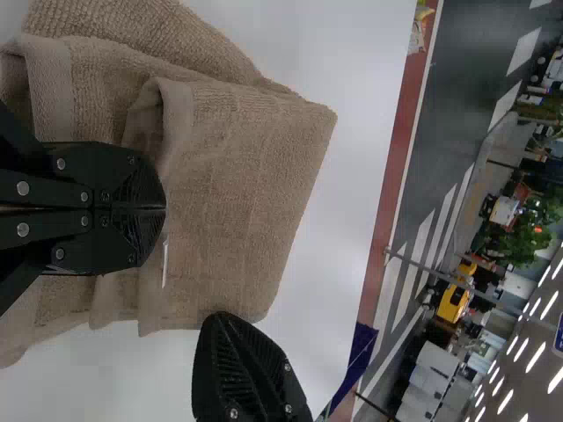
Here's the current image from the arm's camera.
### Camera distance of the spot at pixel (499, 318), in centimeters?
About 886.3 cm from the camera.

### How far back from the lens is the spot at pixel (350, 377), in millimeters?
Roughly 2277 mm from the viewpoint.

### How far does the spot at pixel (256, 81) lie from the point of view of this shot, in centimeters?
Looks like 25.4 cm.

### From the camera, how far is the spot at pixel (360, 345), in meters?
Estimated at 2.182 m.

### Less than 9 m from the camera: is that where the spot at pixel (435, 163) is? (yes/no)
Yes

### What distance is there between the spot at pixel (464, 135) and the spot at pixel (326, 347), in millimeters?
Just about 4774 mm.

